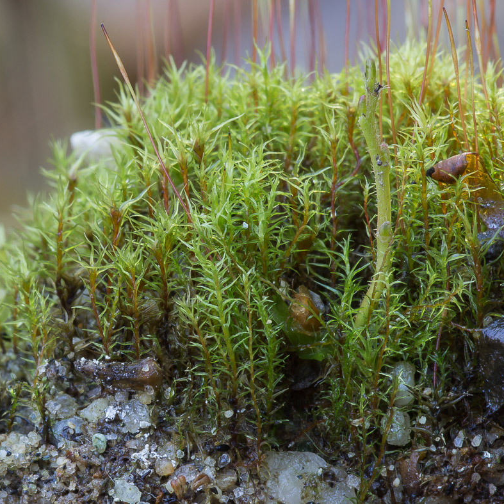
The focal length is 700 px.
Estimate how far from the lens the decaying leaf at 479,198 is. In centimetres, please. 4.1 centimetres
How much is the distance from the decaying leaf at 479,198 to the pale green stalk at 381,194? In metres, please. 0.008 metres
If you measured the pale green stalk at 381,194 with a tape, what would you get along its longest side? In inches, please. 0.5 inches
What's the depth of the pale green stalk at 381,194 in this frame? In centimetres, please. 3.7 centimetres
